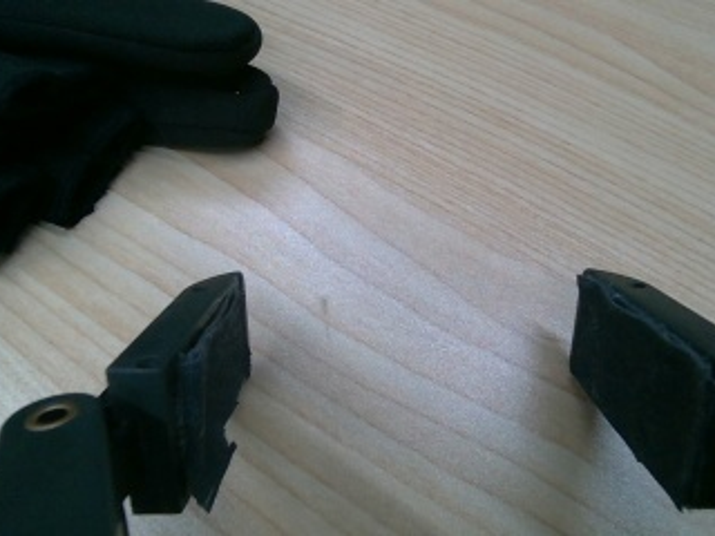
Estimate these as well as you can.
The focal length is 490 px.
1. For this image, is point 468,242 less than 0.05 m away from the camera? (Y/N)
N.
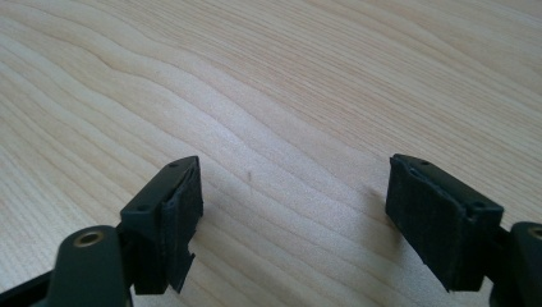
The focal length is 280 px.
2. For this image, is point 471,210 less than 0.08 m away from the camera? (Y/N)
Y.
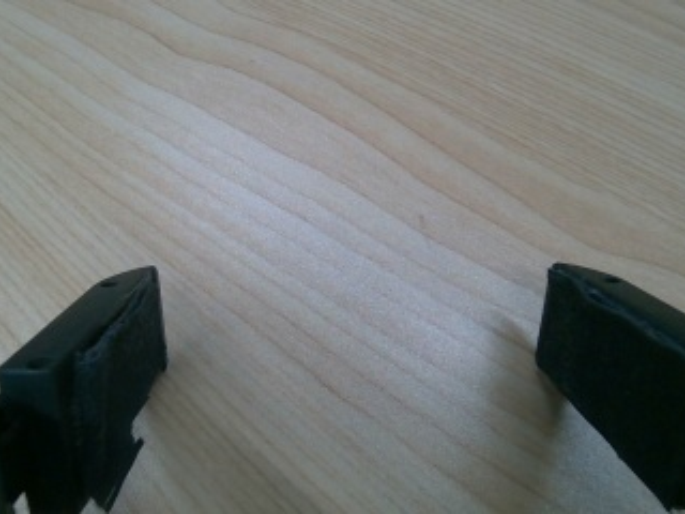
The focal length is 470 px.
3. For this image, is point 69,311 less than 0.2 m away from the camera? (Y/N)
Y.
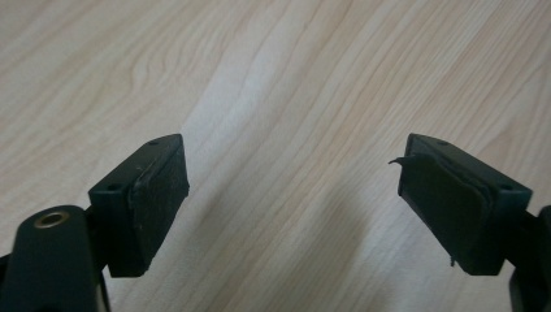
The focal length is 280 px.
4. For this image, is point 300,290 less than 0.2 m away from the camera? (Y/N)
Y.
